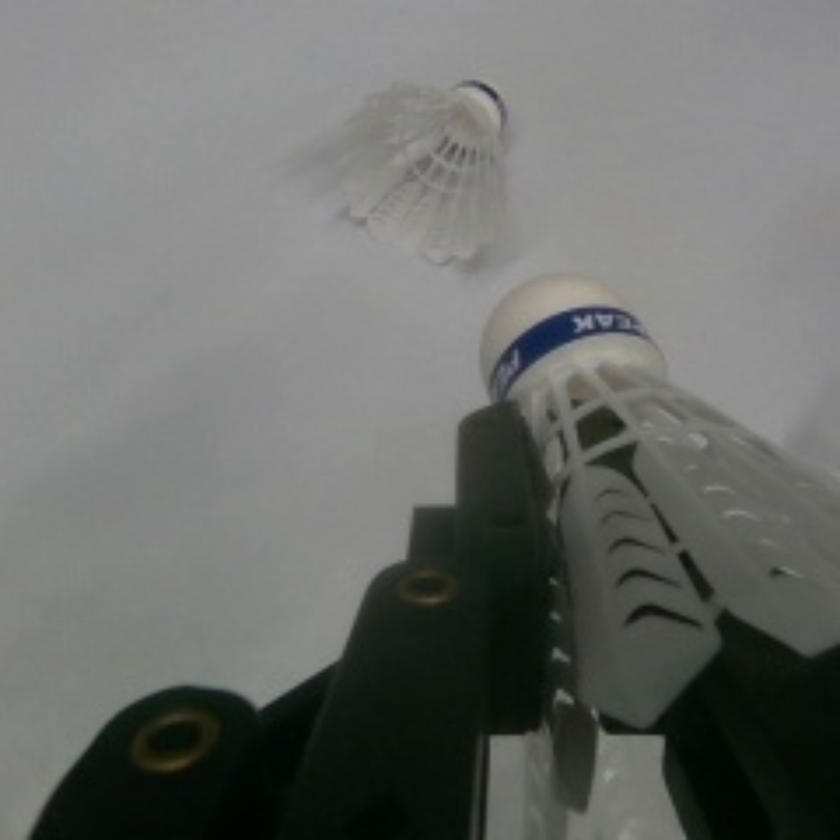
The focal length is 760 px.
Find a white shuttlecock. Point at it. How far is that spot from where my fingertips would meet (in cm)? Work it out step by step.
Where the fingertips would meet: pixel (534, 470), depth: about 11.4 cm
White shuttlecock: pixel (425, 176), depth: about 29.8 cm
Ahead = object depth - fingertip depth = 29.8 - 11.4 = 18.4 cm
Right of the fingertips: about -2.7 cm
Down from the fingertips: about -10.3 cm
Straight-line distance = sqrt(ahead^2 + right^2 + down^2) = sqrt(18.4^2 + (-2.7)^2 + (-10.3)^2) = 21.3 cm
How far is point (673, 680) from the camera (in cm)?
6.7
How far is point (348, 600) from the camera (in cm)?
22.8
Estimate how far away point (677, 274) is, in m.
0.31
